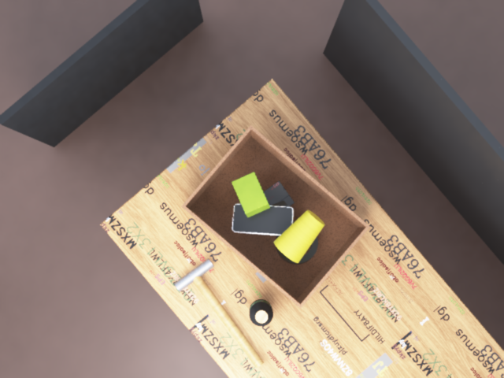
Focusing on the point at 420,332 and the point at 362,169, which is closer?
the point at 420,332

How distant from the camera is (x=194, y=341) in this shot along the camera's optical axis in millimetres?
3798

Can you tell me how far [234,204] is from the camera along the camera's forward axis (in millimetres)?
3192

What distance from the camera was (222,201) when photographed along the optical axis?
3.192 m

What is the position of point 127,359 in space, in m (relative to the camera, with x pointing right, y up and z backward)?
(-0.383, -0.527, -3.796)

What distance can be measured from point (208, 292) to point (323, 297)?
299mm

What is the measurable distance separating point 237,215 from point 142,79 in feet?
3.027

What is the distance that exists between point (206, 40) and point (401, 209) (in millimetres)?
802

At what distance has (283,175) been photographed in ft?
10.480

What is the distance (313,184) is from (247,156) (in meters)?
0.238

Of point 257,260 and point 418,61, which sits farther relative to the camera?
point 257,260

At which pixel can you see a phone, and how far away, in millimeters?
(263,220), 3044 millimeters

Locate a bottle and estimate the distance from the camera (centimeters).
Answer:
(261, 313), 295.5 centimeters

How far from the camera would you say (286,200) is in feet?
10.215

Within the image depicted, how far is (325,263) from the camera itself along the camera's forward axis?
10.455 feet

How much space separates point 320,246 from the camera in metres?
3.188

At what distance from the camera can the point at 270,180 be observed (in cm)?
319.4

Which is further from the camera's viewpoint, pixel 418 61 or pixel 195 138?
pixel 195 138

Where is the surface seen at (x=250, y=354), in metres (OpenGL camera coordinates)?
(-0.005, -0.426, -3.157)
